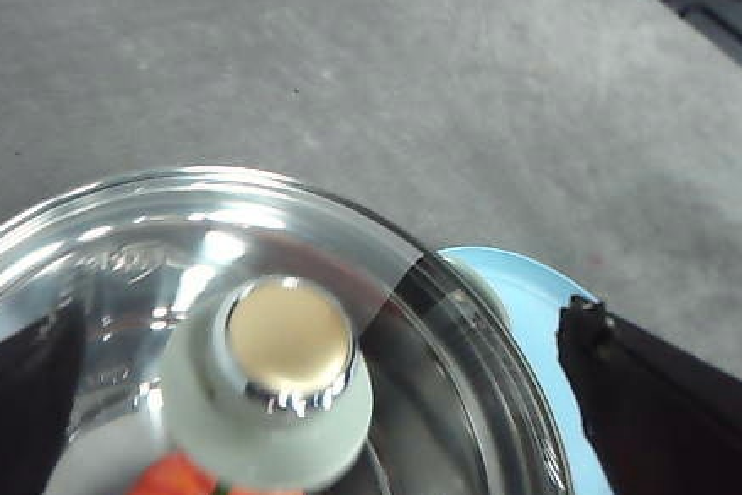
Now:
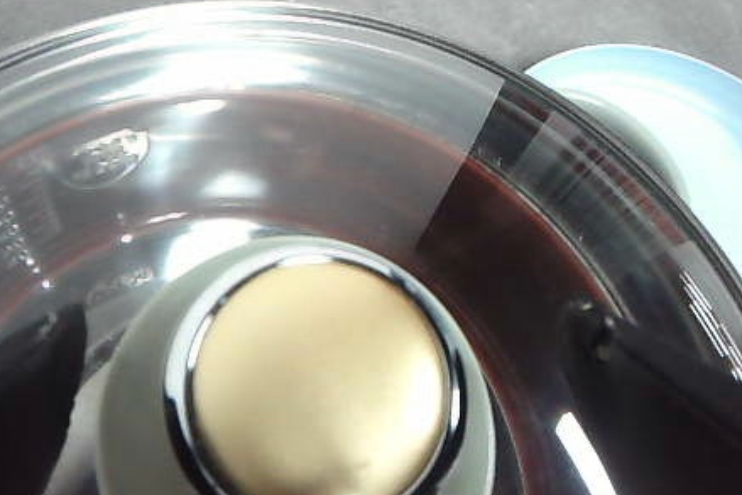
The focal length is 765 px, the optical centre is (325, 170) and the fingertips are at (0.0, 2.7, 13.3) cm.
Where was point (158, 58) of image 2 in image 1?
[183, 198]
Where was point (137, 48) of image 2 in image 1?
[170, 190]
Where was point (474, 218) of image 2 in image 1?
[391, 351]
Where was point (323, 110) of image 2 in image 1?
[287, 248]
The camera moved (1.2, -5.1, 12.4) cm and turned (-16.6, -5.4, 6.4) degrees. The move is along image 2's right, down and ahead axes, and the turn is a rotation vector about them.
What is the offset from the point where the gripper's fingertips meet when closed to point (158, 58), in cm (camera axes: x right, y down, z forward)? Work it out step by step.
Match in image 1: (183, 198)
Lens distortion: small
Corrected for the turn = (183, 198) rotated by (16.6, 5.4, -6.4) degrees = (245, -14)
Shift in x = 245 - 158 = 87 px
Pixels from centre = 245 - 325 = -80 px
Depth = (focal length * move right - pixels from centre * move ahead) / shift = (765 * 1.2 - (-80) * 12.4) / 87 = (918 - (-992)) / 87 = 1910 / 87 = 22.0 cm
Right of the camera = (x - centre x) * depth / focal length = (158 - 325) * 22.0 / 765 = -4.8 cm
Down from the camera = (y - centre y) * depth / focal length = (58 - 170) * 22.0 / 765 = -3.2 cm
From the fingertips = (right, down, depth) - fingertips = (-4.8, -3.2, 22.0) - (0.0, 2.7, 13.3) = (-4.8, -5.9, 8.7) cm
Between the fingers? no
